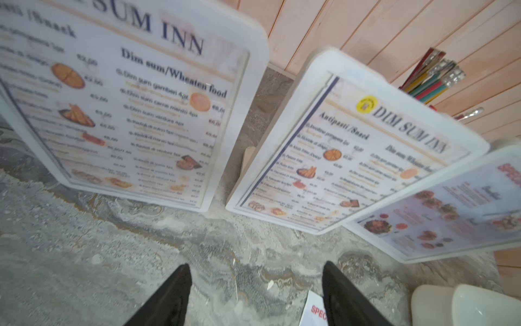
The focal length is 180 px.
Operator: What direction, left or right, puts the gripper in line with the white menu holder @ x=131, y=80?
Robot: The white menu holder @ x=131, y=80? left.
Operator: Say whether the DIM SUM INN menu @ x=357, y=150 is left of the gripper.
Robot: No.
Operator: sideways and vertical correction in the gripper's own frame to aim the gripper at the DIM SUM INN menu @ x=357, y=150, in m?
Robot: It's 0.087 m to the right and 0.029 m up in the gripper's frame.
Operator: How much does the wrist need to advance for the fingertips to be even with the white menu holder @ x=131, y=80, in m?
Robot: Roughly 0.058 m.
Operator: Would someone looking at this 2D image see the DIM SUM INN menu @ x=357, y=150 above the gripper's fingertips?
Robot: Yes.
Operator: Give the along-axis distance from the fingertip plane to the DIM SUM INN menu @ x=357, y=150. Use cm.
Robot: About 8.3 cm along the axis.
